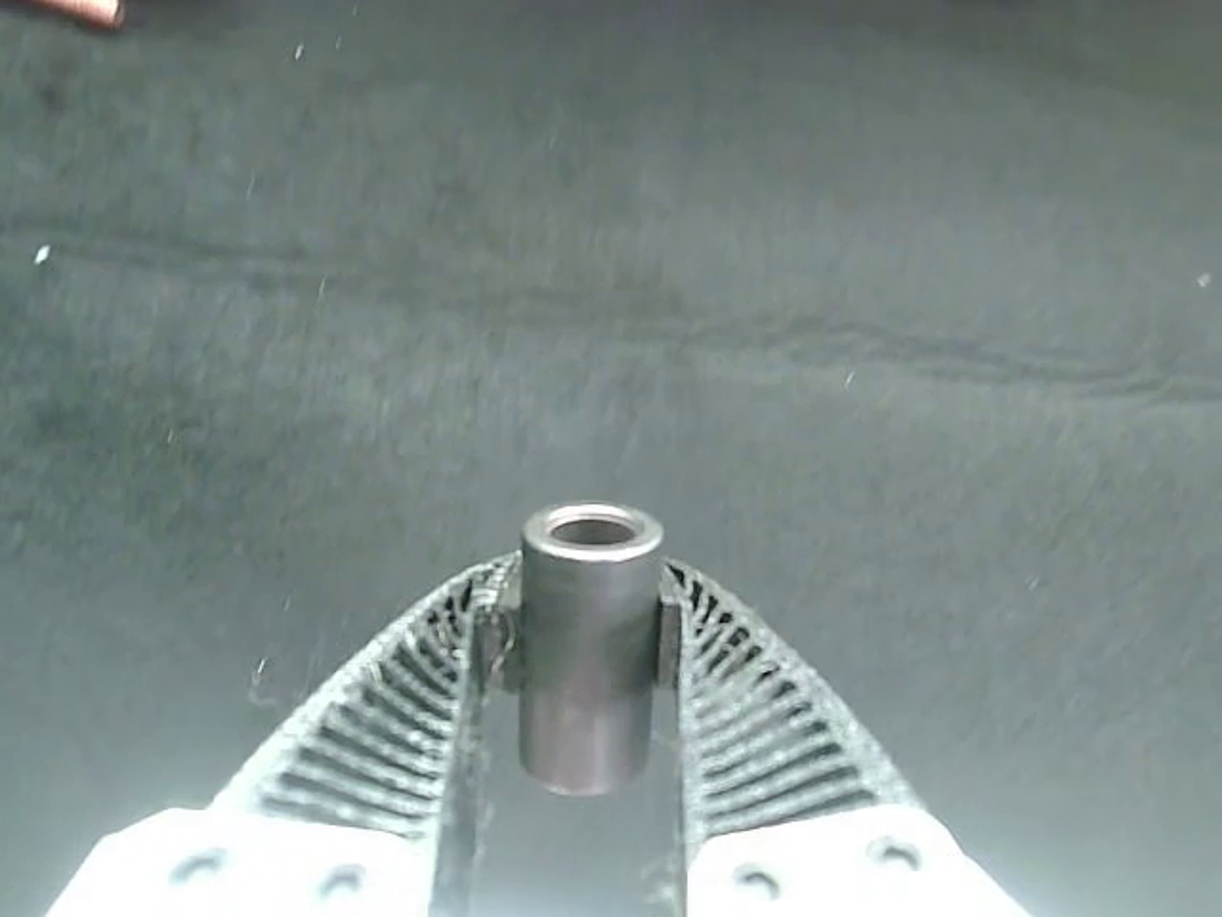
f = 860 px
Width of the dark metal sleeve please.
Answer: about 2.0 centimeters
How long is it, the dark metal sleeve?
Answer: about 4.2 centimeters
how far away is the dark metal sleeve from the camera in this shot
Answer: about 11.8 centimeters
